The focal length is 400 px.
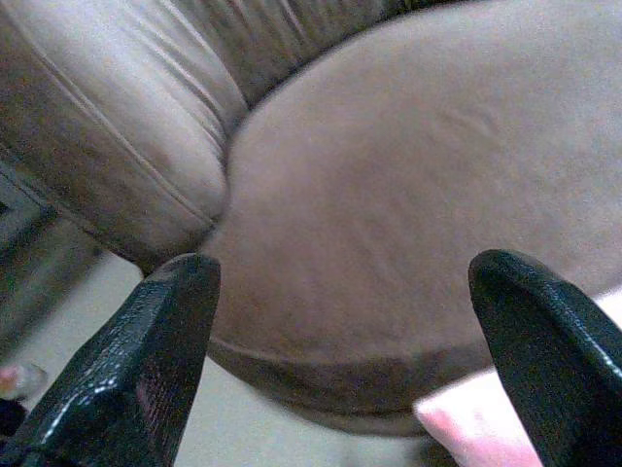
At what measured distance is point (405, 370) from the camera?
11.95 inches

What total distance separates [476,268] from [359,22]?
0.66 m

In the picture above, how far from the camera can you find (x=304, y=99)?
0.54 m

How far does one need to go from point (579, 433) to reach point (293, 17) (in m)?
0.64

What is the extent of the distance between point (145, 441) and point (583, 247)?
1.059 ft

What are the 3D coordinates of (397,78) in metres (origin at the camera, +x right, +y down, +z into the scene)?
(0.100, -0.186, 0.475)

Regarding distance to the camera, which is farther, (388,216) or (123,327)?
(388,216)

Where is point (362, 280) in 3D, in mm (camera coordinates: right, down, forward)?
(40, 40, 330)

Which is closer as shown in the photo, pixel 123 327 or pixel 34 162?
pixel 123 327

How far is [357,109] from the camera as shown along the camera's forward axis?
0.46 m

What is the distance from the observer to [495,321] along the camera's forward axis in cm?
9.1

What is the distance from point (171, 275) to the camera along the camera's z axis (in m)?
0.08

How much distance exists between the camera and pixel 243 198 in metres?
0.45

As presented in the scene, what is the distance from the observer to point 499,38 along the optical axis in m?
0.47

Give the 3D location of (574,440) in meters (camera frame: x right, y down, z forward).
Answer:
(0.043, 0.034, 0.065)

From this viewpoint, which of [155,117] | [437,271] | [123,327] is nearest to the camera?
[123,327]

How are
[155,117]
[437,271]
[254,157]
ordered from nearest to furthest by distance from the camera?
[437,271], [155,117], [254,157]

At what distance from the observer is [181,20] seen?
1.634ft

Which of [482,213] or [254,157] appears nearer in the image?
[482,213]

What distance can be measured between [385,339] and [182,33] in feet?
1.44

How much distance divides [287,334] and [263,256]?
8.1 cm

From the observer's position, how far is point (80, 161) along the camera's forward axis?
33.1 centimetres

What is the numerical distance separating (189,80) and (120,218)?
20.9cm
